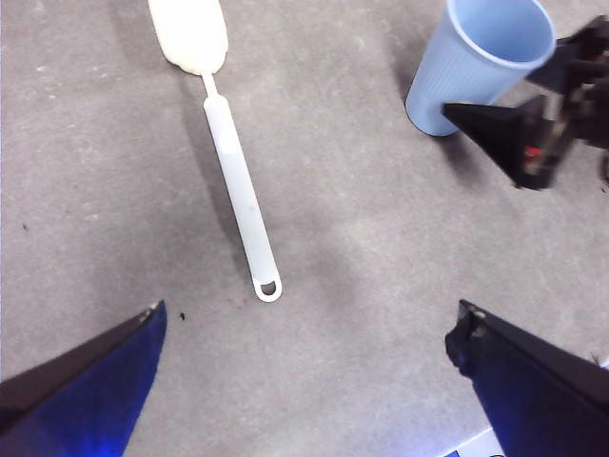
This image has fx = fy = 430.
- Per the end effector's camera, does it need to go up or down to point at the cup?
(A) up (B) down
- A
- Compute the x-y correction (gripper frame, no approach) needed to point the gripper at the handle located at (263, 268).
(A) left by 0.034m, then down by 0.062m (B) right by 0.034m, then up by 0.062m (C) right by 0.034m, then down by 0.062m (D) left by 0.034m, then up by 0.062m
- A
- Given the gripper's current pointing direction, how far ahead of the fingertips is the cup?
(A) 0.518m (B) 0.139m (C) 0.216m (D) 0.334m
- C
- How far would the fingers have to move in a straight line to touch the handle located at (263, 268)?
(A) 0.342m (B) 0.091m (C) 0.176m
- C
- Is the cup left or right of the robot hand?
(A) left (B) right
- B
